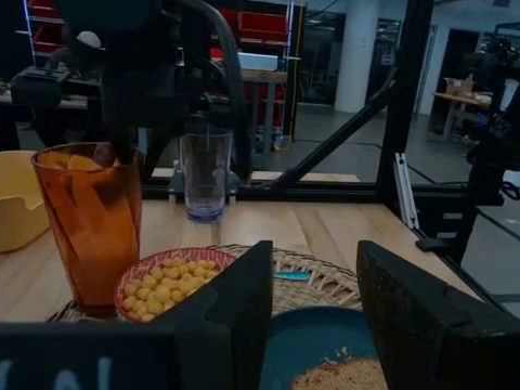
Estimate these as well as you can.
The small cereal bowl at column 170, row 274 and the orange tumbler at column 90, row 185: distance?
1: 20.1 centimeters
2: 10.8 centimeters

2

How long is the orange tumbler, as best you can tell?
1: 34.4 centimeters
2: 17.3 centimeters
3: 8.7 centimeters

2

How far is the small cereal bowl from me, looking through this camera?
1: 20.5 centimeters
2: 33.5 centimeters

2

